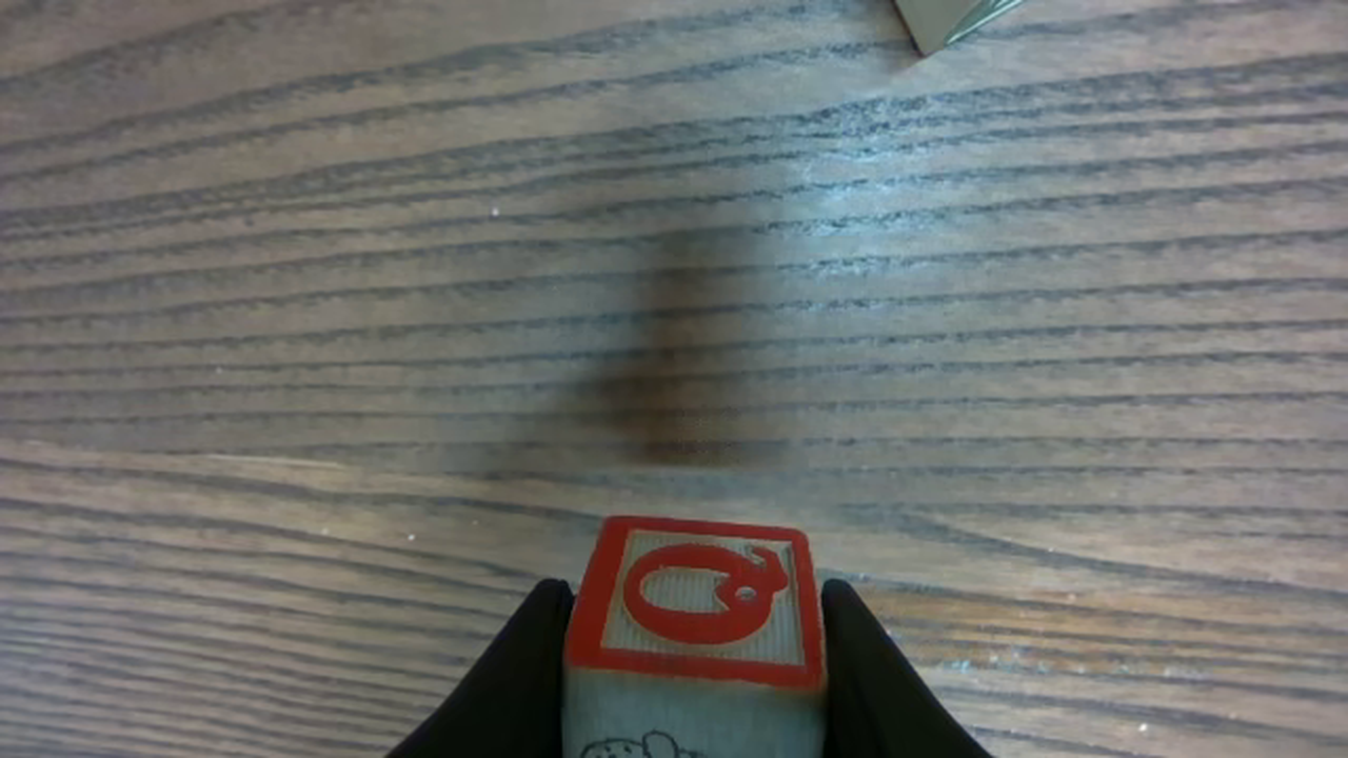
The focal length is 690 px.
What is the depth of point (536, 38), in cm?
13.1
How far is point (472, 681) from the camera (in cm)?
6.9
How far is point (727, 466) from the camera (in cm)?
14.1
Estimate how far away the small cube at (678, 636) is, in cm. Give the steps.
Actual size ≈ 2.8 cm
Edge pixels: (569, 636), (822, 636)
Size in the image = 822 − 569 = 253 px
Distance = focal length × actual size / size in the image = 690 × 2.8 / 253 = 7.6 cm
